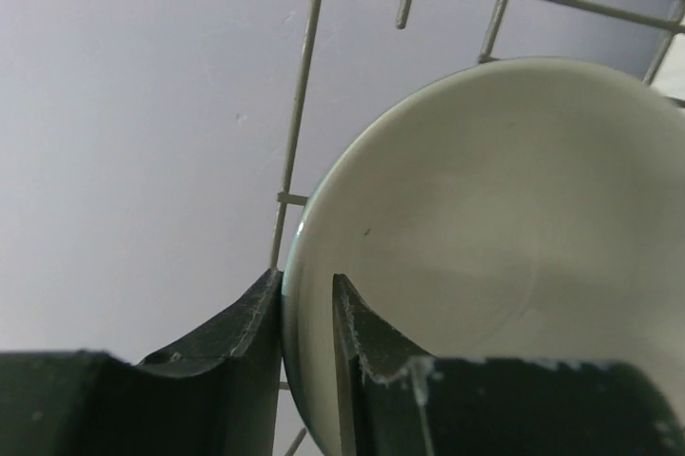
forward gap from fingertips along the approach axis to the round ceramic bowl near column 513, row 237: 31 millimeters.
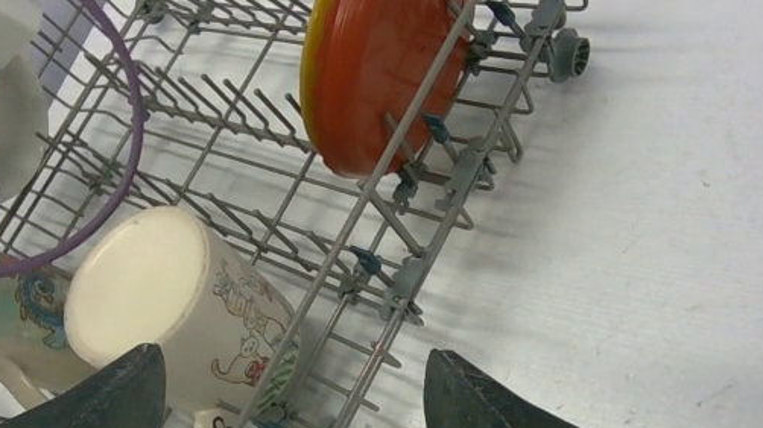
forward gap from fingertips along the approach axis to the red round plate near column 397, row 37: 235 millimeters.
